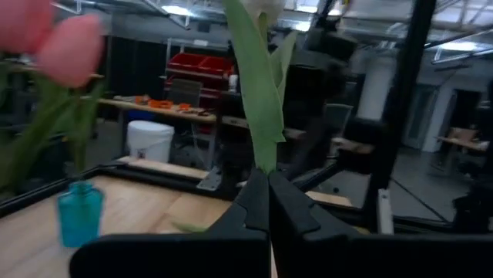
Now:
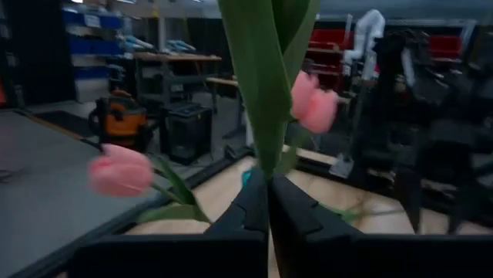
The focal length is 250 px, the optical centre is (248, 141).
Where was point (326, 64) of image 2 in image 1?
[217, 89]
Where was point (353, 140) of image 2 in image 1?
[220, 147]
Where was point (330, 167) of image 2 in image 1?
[200, 181]
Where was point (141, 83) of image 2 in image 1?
out of view
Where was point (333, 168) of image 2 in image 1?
[203, 182]
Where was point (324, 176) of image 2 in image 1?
[191, 191]
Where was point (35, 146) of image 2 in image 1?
out of view
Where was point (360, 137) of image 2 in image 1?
[225, 143]
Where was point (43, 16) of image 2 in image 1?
out of view
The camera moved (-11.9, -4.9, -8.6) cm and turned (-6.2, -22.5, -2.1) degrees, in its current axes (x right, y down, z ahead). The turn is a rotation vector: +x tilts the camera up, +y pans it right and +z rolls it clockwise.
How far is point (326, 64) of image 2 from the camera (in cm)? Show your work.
Same point in image 1: (217, 89)
Lens distortion: small
With the camera's turn undone = (217, 89) rotated by (6.2, 22.5, 2.1) degrees = (320, 58)
Shift in x = 320 - 326 = -6 px, too small to triangulate
Depth by eye: about 352.7 cm
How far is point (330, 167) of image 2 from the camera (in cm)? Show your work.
Same point in image 1: (200, 181)
Lens distortion: small
With the camera's turn undone = (200, 181) rotated by (6.2, 22.5, 2.1) degrees = (299, 153)
Shift in x = 299 - 330 = -31 px
Pixels from centre = 299 - 248 = 51 px
Depth = (focal length * move right - pixels from centre * move ahead) / shift = (250 * (-11.9) - 51 * (-8.6)) / (-31) = (-2975 - (-438.6)) / (-31) = -2536.4 / (-31) = 81.8 cm
